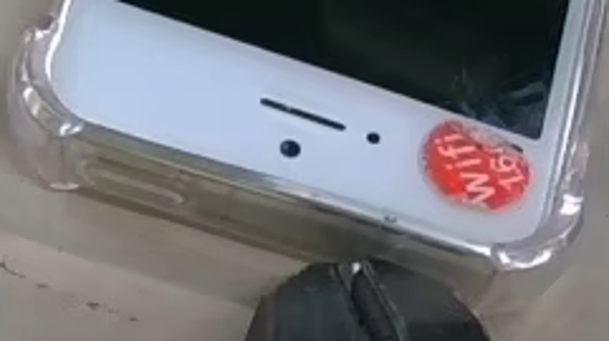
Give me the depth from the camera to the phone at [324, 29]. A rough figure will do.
Close to 0.11m.
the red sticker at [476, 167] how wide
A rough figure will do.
It's about 0.01m across.
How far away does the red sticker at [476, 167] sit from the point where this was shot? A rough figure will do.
It's 0.10m away.
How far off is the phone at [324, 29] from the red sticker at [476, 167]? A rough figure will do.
Roughly 0.02m.
